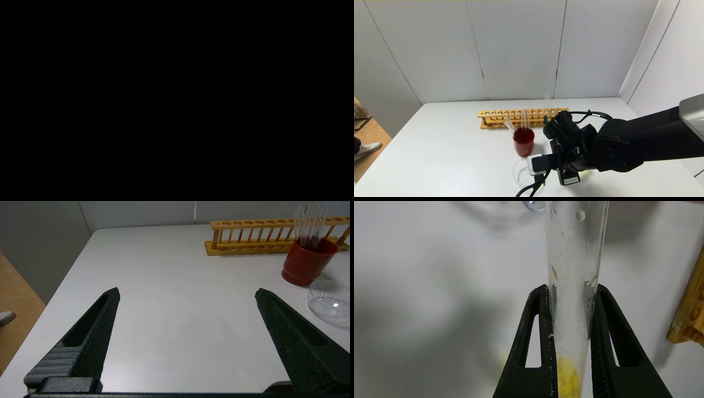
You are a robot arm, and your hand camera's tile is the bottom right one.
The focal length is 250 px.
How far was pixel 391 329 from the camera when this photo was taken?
17.7cm

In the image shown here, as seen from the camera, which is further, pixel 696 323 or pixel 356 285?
pixel 696 323

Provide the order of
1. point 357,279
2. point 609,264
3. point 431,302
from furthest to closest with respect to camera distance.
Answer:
point 609,264, point 431,302, point 357,279

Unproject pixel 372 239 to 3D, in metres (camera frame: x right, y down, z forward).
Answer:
(-0.090, -0.035, 0.149)

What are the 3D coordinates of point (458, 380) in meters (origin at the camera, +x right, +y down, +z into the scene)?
(-0.061, 0.071, 0.219)

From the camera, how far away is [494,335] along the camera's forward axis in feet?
0.70

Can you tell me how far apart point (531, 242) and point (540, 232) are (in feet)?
0.03

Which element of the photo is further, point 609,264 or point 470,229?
point 609,264

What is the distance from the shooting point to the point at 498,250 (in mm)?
180

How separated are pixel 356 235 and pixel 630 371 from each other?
15.9cm

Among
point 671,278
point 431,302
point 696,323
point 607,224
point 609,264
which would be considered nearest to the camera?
point 431,302

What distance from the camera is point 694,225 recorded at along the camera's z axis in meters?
0.24

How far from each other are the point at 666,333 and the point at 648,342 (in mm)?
29

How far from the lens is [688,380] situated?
402 mm

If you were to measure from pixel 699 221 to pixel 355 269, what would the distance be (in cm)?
29.7

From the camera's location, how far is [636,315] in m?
0.27

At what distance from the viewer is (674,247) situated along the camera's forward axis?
24.3 centimetres

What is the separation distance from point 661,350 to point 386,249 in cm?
33.3

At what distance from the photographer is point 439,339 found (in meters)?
0.20

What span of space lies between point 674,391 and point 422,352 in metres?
0.41

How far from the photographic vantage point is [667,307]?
0.934 ft

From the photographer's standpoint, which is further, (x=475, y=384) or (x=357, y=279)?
(x=475, y=384)

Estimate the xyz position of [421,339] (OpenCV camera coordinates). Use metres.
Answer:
(-0.080, 0.030, 0.189)
